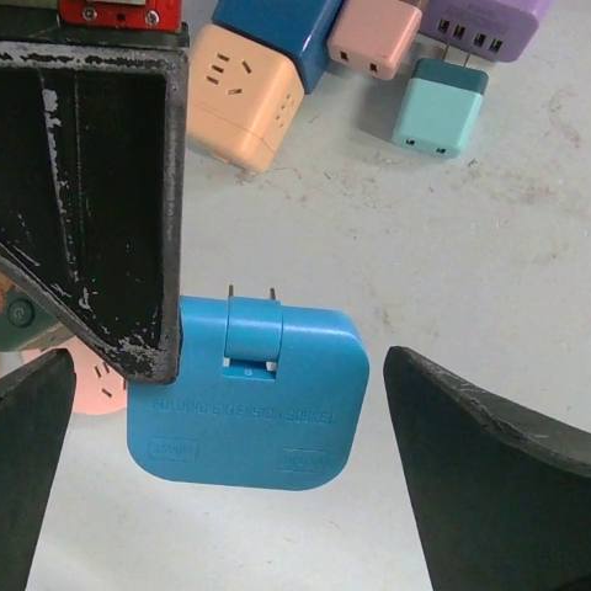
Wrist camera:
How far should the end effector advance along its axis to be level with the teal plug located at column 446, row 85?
0.194 metres

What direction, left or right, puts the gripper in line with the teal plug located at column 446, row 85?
Right

